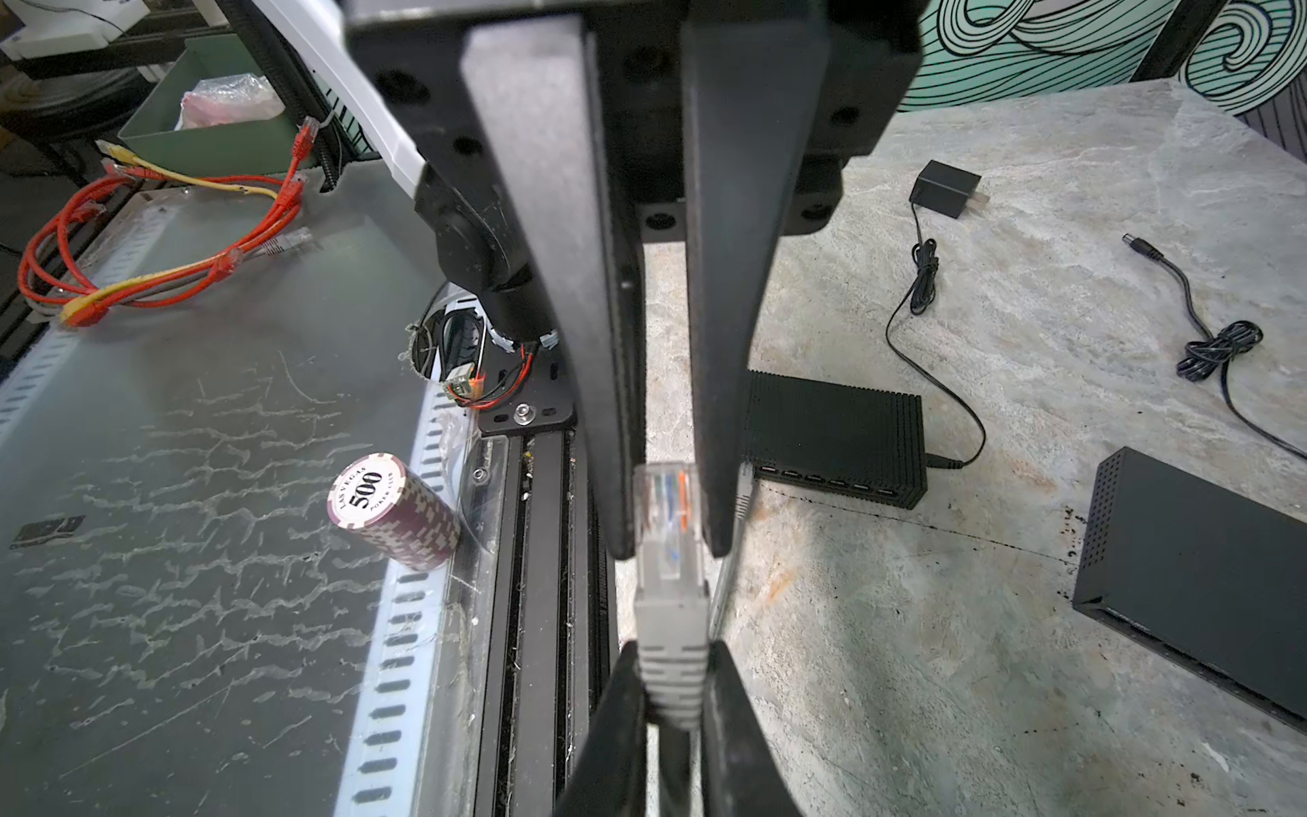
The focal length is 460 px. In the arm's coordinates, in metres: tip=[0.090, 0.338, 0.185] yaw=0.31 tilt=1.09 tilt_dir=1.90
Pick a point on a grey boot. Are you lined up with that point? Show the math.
Grey boot: at (671, 637)
Spot straight below the gripper: (667, 663)
Offset right in the image ~ 0.002 m
Offset up in the image ~ 0.002 m
Image right, in the arm's axes = (cos(yaw), sin(yaw)) = (cos(0.31), sin(0.31)) = (0.952, 0.305)
Image up, in the arm's axes = (-sin(yaw), cos(yaw)) = (-0.305, 0.952)
Move = offset right * image right + offset up * image up = 0.002 * (0.952, 0.305) + 0.002 * (-0.305, 0.952) = (0.001, 0.003) m
New position = tip + move = (0.090, 0.338) + (0.001, 0.003) = (0.091, 0.341) m
Distance to move = sqrt(0.001**2 + 0.003**2) = 0.003 m
Lined up (within 0.02 m)? 0.003 < 0.02, so yes
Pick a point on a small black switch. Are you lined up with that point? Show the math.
Small black switch: at (834, 431)
Spot straight below the gripper: (667, 663)
Offset right in the image ~ 0.102 m
Offset up in the image ~ 0.144 m
Image right, in the arm's axes = (cos(yaw), sin(yaw)) = (cos(0.31), sin(0.31)) = (0.952, 0.305)
Image up, in the arm's axes = (-sin(yaw), cos(yaw)) = (-0.305, 0.952)
Move = offset right * image right + offset up * image up = 0.102 * (0.952, 0.305) + 0.144 * (-0.305, 0.952) = (0.053, 0.168) m
New position = tip + move = (0.090, 0.338) + (0.053, 0.168) = (0.143, 0.506) m
Distance to move = sqrt(0.053**2 + 0.168**2) = 0.176 m
Lined up (within 0.02 m)? 0.176 >= 0.02, so no
